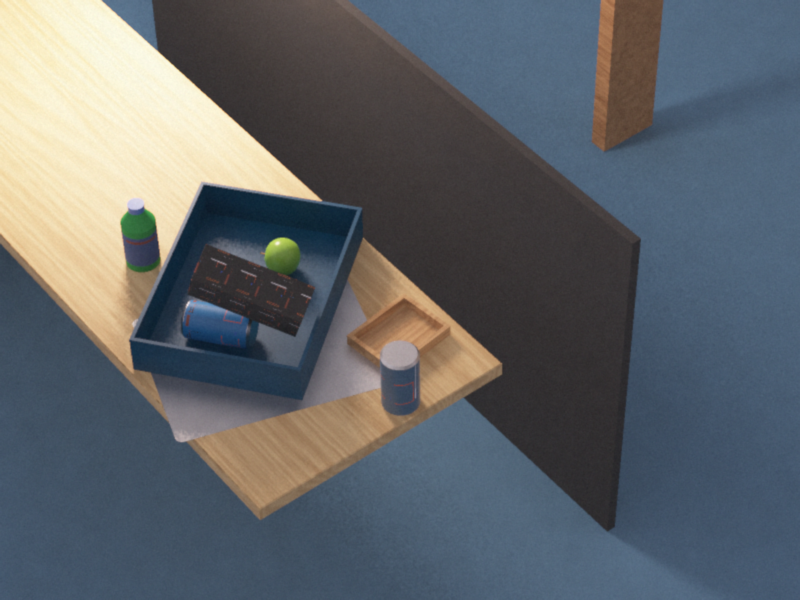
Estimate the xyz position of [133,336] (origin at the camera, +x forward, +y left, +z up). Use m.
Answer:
(3.751, 0.449, -0.061)

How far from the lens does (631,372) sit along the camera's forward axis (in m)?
4.69

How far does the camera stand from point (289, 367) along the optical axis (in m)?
3.70

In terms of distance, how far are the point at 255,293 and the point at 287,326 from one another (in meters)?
0.08

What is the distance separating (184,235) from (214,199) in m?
0.12

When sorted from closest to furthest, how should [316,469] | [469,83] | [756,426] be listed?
[316,469], [756,426], [469,83]

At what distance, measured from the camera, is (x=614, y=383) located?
4.10 m

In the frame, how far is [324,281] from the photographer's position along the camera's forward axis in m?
3.94

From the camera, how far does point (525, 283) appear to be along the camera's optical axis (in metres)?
4.20

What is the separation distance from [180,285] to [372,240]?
0.80m

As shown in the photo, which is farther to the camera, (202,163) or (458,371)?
(202,163)

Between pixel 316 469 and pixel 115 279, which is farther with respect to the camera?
pixel 115 279

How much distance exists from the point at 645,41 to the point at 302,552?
1.45 m

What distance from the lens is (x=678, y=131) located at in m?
5.21

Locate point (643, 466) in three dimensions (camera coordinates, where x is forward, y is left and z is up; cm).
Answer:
(451.5, -49.4, -33.7)

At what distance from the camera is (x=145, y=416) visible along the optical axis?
462.6 centimetres

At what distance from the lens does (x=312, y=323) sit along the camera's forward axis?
12.681 ft

